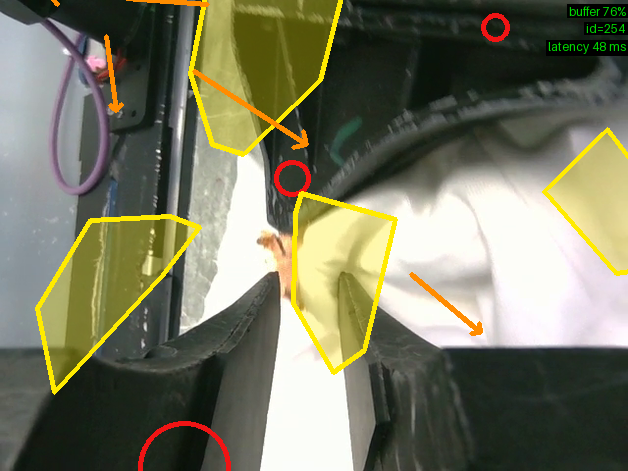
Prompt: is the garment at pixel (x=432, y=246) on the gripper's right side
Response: yes

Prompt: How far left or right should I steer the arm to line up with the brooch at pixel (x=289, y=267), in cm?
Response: The lateral shift required before the jaws line up with the brooch at pixel (x=289, y=267) is 0.8 cm left.

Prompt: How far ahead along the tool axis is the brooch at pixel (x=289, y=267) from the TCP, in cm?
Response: To be level with the brooch at pixel (x=289, y=267), the gripper must still advance 1.1 cm.

